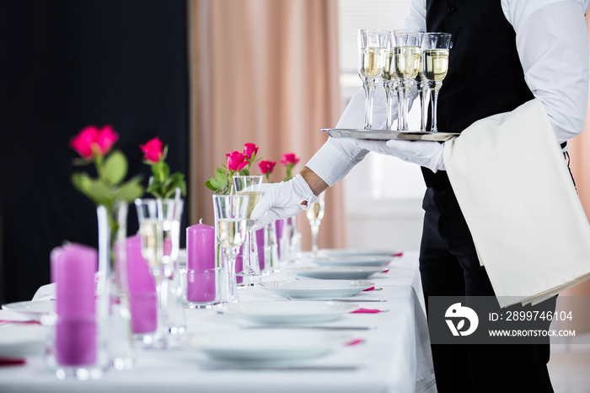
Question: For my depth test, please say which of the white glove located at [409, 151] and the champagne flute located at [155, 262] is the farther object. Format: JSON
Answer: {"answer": "white glove"}

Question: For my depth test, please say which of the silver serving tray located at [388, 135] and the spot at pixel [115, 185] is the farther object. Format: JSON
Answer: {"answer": "silver serving tray located at [388, 135]"}

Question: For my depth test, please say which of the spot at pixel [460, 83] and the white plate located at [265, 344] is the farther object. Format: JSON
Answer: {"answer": "spot at pixel [460, 83]"}

